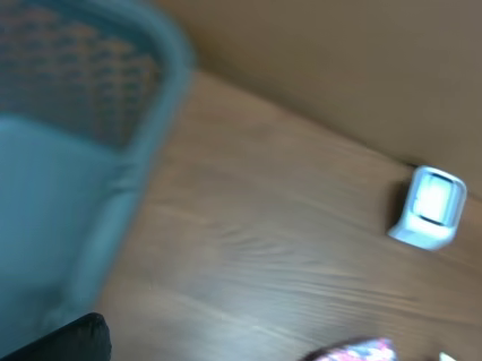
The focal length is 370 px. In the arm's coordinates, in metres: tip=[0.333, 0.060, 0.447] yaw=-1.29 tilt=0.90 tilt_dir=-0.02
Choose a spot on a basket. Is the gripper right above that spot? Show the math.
Basket: at (61, 72)
Spot straight below the gripper: (174, 348)
Gap right in the picture ≈ -0.167 m
Gap up in the picture ≈ 0.278 m
Picture right, in the arm's axes = (cos(yaw), sin(yaw)) = (cos(-1.29), sin(-1.29)) = (0.277, -0.961)
Picture up, in the arm's axes = (-sin(yaw), cos(yaw)) = (0.961, 0.277)
Move = gap right * picture right + gap up * picture up = -0.167 * (0.277, -0.961) + 0.278 * (0.961, 0.277) = (0.221, 0.237) m
Target = tip + move = (0.333, 0.060) + (0.221, 0.237) = (0.554, 0.297) m
Distance to move = sqrt(0.221^2 + 0.237^2) = 0.324 m
Lined up (within 0.02 m)? 0.324 >= 0.02, so no
